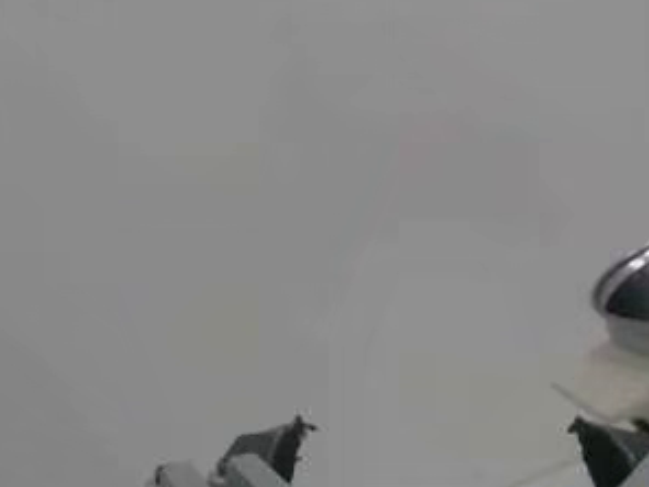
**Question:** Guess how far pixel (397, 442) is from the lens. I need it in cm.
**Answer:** 67.4 cm

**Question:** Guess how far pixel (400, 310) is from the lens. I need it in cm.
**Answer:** 66.0 cm

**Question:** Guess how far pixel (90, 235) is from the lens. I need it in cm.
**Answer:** 64.4 cm

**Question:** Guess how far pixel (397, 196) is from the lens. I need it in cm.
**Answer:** 65.0 cm

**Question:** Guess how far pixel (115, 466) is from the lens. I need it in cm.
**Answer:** 66.2 cm

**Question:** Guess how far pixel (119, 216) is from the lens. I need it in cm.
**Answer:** 64.3 cm

